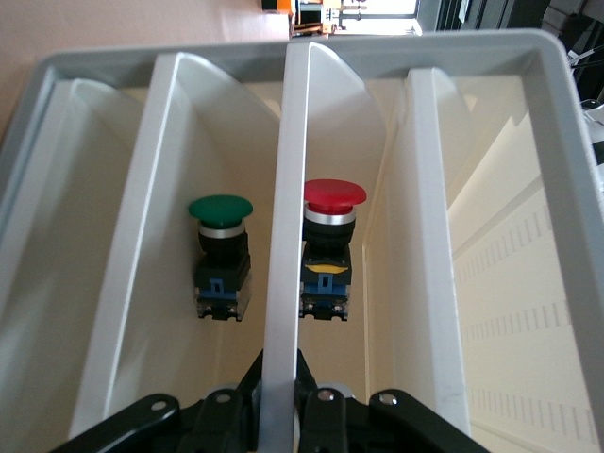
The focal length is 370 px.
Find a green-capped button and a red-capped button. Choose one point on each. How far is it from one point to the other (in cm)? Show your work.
Green-capped button: pixel (219, 211), depth ≈ 21.7 cm
Red-capped button: pixel (332, 197), depth ≈ 20.3 cm
Offset across the image ≈ 6.6 cm
Depth offset = 21.7 − 20.3 = 1.4 cm
Distance = √(offset across the image² + depth offset²) = √(6.6² + 1.4²) = 6.7 cm
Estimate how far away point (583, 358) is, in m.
0.148
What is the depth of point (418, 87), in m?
0.187
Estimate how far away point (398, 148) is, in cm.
20.8
